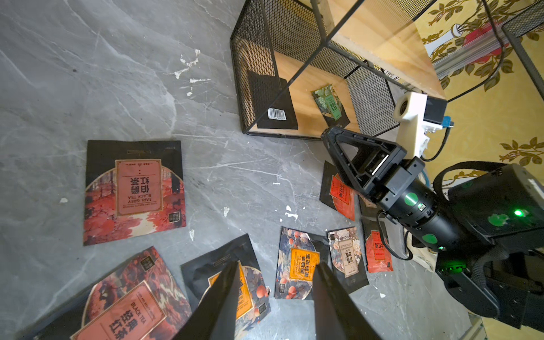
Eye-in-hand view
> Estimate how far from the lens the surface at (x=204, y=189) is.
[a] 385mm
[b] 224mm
b
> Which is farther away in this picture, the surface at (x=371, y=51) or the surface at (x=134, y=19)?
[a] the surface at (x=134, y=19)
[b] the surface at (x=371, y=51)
a
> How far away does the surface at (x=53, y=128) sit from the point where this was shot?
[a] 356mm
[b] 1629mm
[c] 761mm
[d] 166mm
d
